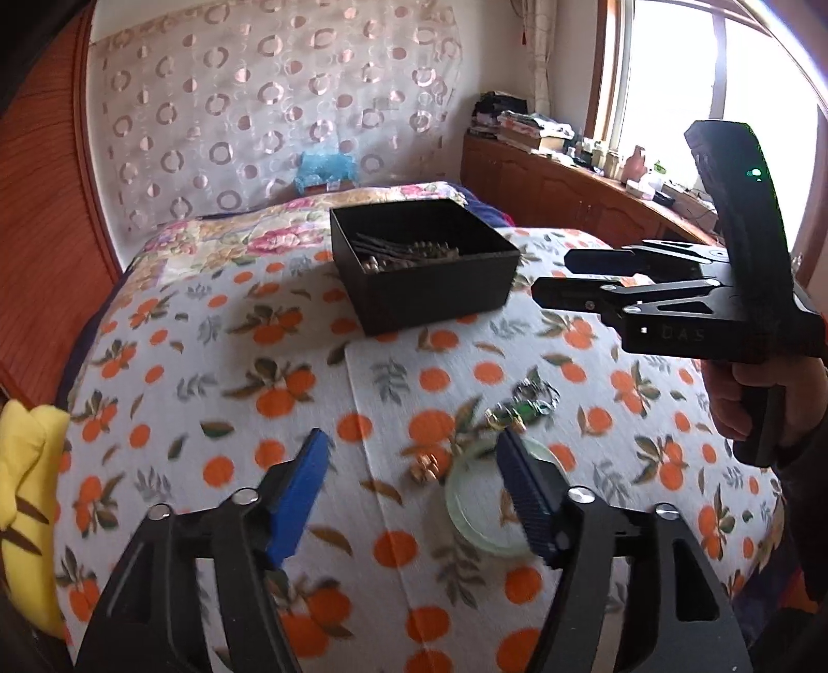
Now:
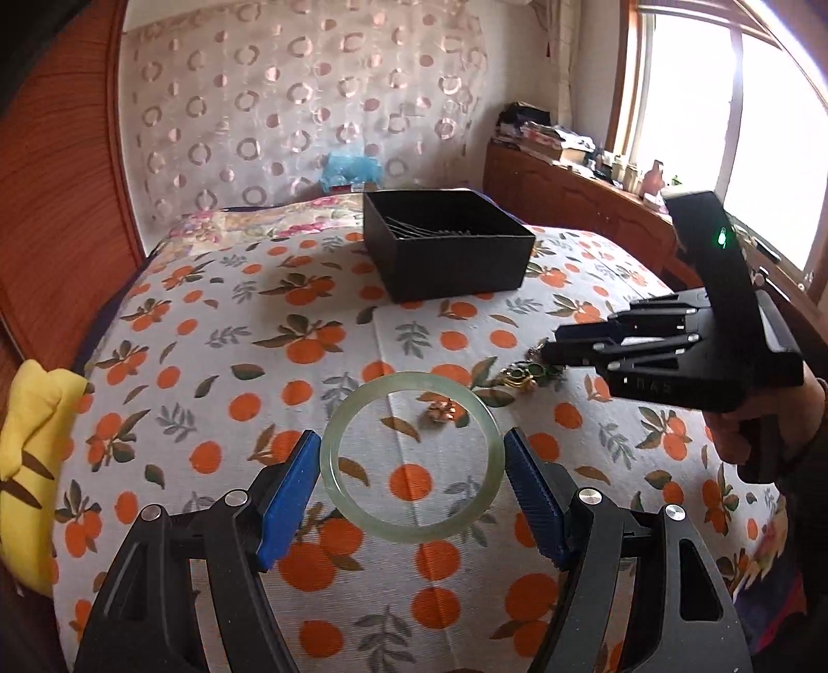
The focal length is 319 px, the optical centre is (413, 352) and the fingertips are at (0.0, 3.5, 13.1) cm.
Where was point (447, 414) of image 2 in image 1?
[429, 472]
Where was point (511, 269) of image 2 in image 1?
[494, 290]
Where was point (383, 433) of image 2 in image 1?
[363, 497]
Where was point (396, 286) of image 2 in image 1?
[368, 319]
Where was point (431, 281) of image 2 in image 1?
[407, 310]
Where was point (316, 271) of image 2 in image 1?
[284, 301]
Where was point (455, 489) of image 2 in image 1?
[441, 553]
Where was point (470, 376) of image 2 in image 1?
[453, 422]
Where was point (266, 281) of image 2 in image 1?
[232, 316]
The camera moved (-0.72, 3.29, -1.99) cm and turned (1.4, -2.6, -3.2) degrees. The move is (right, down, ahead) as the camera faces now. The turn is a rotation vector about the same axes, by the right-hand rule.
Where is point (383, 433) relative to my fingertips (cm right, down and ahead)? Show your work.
Same point in image 1: (363, 497)
Lens distortion: too large to triangulate
Estimated depth ≈ 17.1 cm
Right of the camera ≈ -1.6 cm
Down from the camera ≈ 4.5 cm
From the fingertips = (right, down, depth) - fingertips = (-1.6, 4.5, 17.1) - (0.0, 3.5, 13.1) = (-1.6, 1.0, 4.0) cm
Is that point where the fingertips would close? no
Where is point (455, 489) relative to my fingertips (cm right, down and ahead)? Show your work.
Same point in image 1: (441, 553)
Lens distortion: too large to triangulate
Estimated depth ≈ 15.0 cm
Right of the camera ≈ 2.1 cm
Down from the camera ≈ 6.9 cm
From the fingertips = (right, down, depth) - fingertips = (2.1, 6.9, 15.0) - (0.0, 3.5, 13.1) = (2.1, 3.4, 1.9) cm
Is that point where the fingertips would close? no
